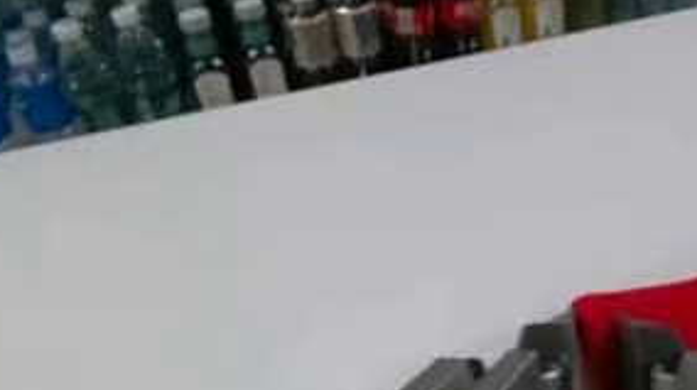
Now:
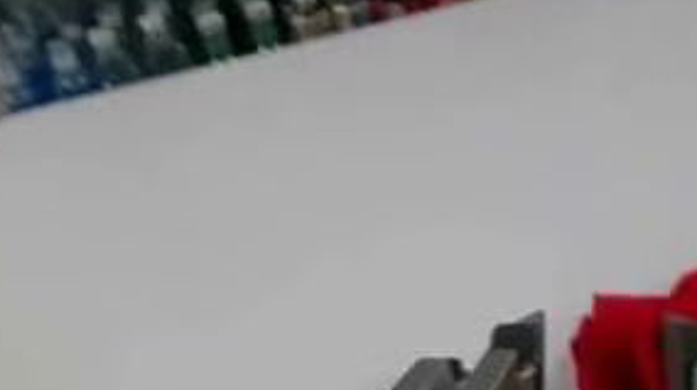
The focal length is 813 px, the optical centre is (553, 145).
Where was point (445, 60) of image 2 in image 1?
[501, 138]
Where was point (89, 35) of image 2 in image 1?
[54, 27]
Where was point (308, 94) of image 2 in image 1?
[303, 181]
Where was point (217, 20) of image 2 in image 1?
[201, 17]
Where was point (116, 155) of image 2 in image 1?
[11, 268]
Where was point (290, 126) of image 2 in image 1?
[275, 238]
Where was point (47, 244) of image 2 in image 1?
out of view
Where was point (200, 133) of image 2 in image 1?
[140, 238]
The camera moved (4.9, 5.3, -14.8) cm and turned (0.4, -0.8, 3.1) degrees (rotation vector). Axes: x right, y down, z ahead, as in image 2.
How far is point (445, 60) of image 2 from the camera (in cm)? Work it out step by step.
Same point in image 1: (501, 138)
Lens distortion: small
With the camera's turn undone = (501, 138) rotated by (-0.4, 0.8, -3.1) degrees = (512, 146)
Parallax in y = 146 - 60 = 86 px
Pixels from centre = 146 - 145 = 1 px
Depth = (focal length * move down - pixels from centre * move ahead) / parallax = (813 * 5.3 - 1 * (-14.8)) / 86 = (4308.9 - (-14.8)) / 86 = 4323.7 / 86 = 50.3 cm
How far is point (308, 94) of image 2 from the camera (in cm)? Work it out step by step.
Same point in image 1: (303, 181)
Lens distortion: small
With the camera's turn undone = (303, 181) rotated by (-0.4, 0.8, -3.1) degrees = (318, 200)
Parallax in y = 200 - 94 = 106 px
Pixels from centre = 200 - 145 = 55 px
Depth = (focal length * move down - pixels from centre * move ahead) / parallax = (813 * 5.3 - 55 * (-14.8)) / 106 = (4308.9 - (-814)) / 106 = 5122.9 / 106 = 48.3 cm
